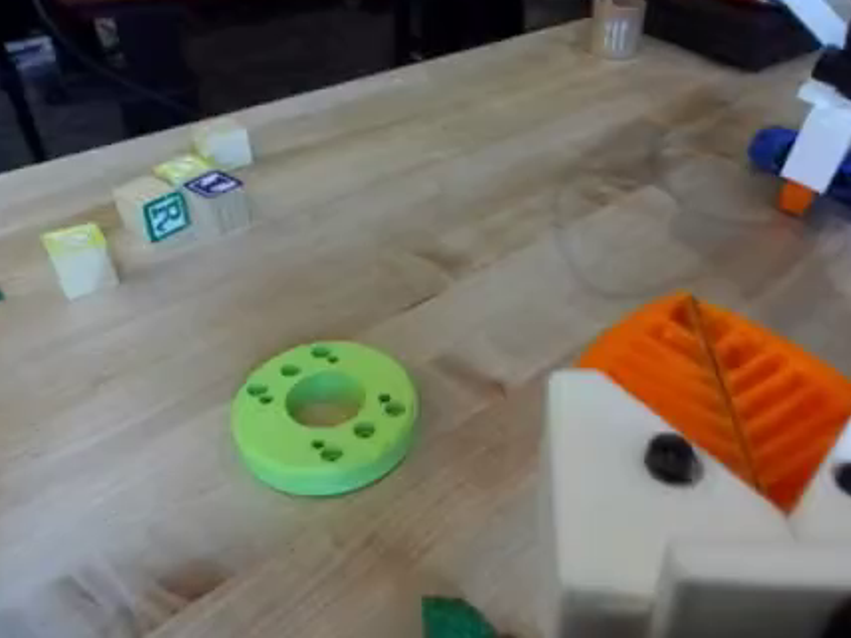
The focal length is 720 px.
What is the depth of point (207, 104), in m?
2.647
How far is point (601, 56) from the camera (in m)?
0.833
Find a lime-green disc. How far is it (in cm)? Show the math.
Location: (325, 412)
Opposite edges: (231, 418), (416, 418)
Size in the image = 416 - 231 = 185 px
Actual size ≈ 8.9 cm
Distance from the camera = focal length * actual size / size in the image = 720 * 8.9 / 185 = 34.6 cm
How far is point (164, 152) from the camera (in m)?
0.591
